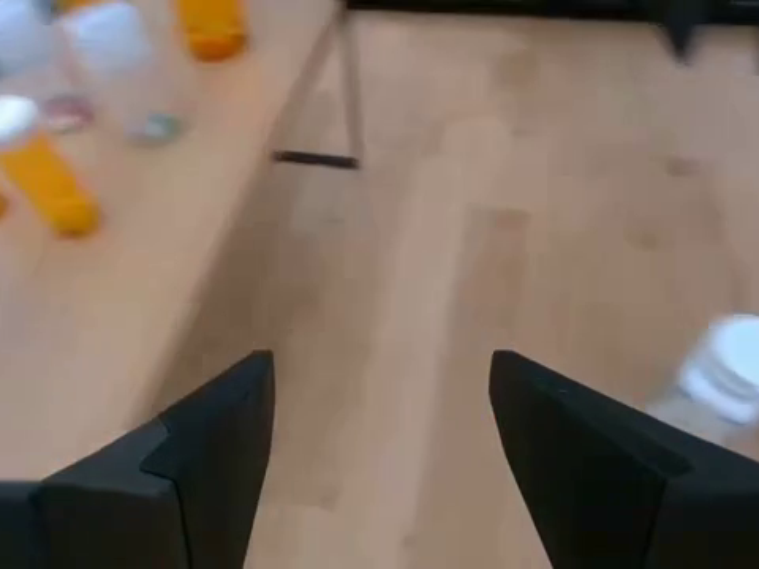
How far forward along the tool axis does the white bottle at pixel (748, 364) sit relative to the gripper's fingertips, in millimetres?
115
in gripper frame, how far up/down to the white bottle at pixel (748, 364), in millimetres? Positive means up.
-58
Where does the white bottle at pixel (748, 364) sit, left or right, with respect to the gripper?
right
